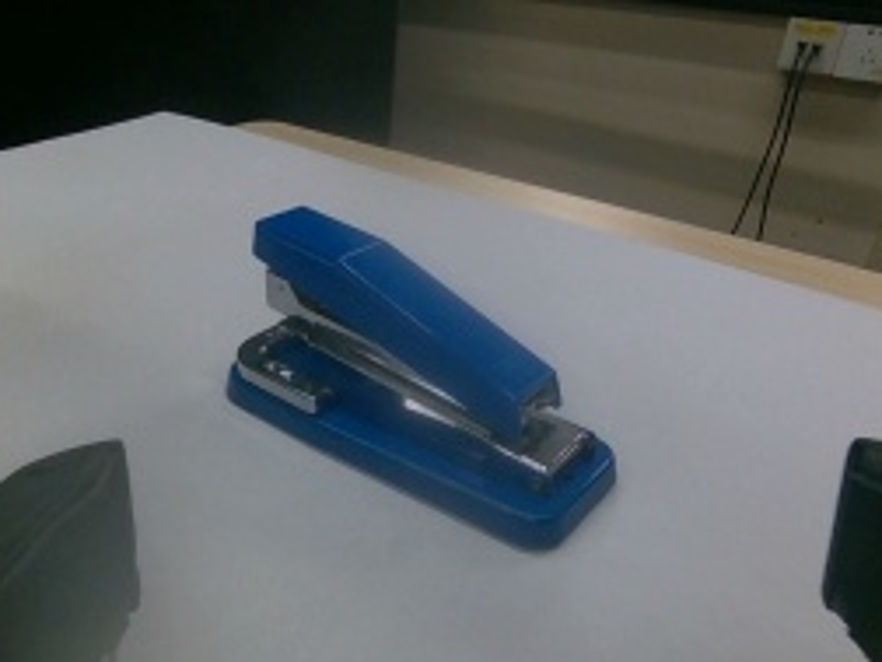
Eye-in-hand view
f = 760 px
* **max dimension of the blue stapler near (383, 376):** 0.129 meters
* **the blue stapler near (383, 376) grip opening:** 0.058 meters
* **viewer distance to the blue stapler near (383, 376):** 0.240 meters
